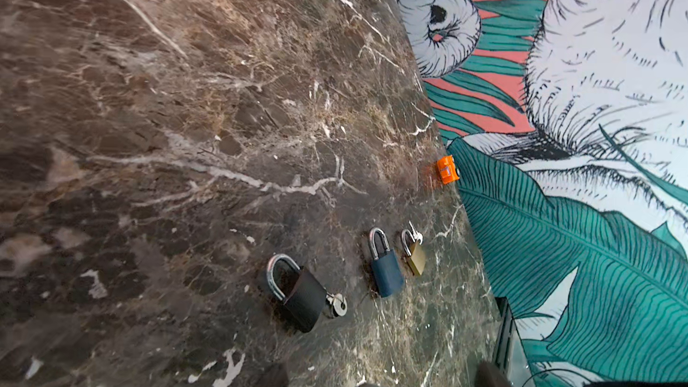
Sweeping the black padlock at pixel (x=304, y=301) closer to the brass padlock at pixel (x=413, y=251): fingers go on which side of the black padlock at pixel (x=304, y=301), right or left, in the camera view? left
In a camera coordinate system whose z axis points into the scene, would the blue padlock at pixel (x=385, y=264) sit at a lower z than the black padlock at pixel (x=304, y=301)? no
If the image were rotated 180 degrees in its own plane, which side of the black padlock at pixel (x=304, y=301) would the brass padlock at pixel (x=413, y=251) be on, right or left? left
